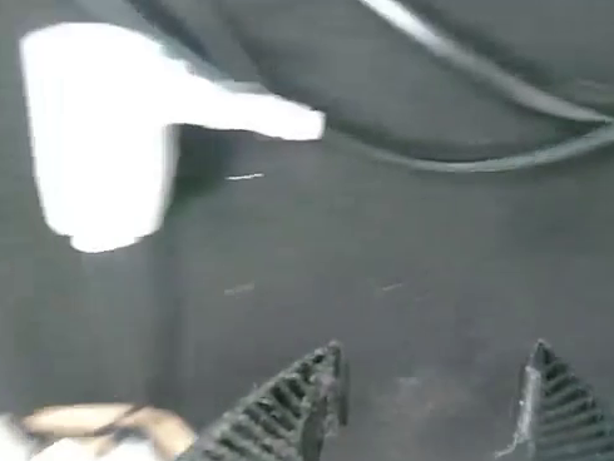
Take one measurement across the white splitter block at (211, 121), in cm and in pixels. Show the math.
True span ≈ 8.2 cm
Edges: (31, 143), (313, 110)
Span in the image = √((313 - 31)² + (143 - 110)²) = 284 px
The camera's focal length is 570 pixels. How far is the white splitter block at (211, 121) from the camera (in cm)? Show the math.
Depth = focal length · true span / span in the image = 570 · 8.2 / 284 = 16.5 cm
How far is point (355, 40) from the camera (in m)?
0.147
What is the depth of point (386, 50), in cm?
14.8
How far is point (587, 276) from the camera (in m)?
0.180
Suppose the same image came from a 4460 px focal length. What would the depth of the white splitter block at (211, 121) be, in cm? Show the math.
Depth = focal length · true span / span in the image = 4460 · 8.2 / 284 = 128.8 cm
